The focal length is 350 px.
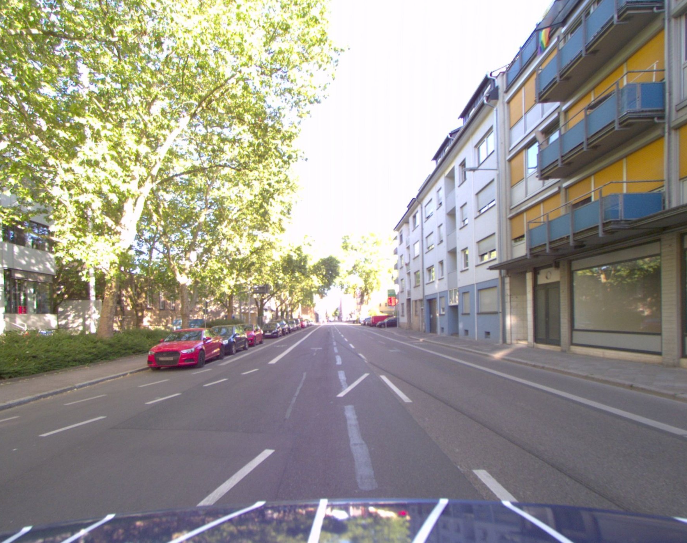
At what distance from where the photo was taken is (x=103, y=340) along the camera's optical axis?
13.6 metres

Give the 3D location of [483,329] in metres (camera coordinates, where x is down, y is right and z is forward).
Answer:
(3.40, 7.87, 20.24)

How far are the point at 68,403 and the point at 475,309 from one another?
19854 mm

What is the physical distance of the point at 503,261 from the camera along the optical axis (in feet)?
59.4

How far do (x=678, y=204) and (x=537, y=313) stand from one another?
6.64 m

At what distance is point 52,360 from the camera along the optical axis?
1042 cm

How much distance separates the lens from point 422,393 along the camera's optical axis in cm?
755

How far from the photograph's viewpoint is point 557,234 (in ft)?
39.1

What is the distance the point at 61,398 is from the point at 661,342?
15513 mm

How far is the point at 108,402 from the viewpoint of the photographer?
24.3ft

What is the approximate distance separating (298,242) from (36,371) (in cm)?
2485

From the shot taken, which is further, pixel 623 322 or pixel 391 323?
pixel 391 323

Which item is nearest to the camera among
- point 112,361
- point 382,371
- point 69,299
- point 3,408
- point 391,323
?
point 3,408

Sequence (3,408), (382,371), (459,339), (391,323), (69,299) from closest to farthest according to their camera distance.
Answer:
(3,408)
(382,371)
(459,339)
(69,299)
(391,323)

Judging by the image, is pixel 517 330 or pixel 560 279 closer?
pixel 560 279

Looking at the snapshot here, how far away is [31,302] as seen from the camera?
25.5 meters

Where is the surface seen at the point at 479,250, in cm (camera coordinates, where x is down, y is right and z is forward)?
(-105, 783, 2139)

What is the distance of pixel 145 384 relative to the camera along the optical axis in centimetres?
967

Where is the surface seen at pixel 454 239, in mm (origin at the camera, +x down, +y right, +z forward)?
(-2001, 7627, 25690)

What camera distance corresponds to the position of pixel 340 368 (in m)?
11.6

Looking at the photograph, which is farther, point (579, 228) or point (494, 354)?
point (494, 354)

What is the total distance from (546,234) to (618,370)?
4783mm

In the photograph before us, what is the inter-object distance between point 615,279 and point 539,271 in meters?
2.53
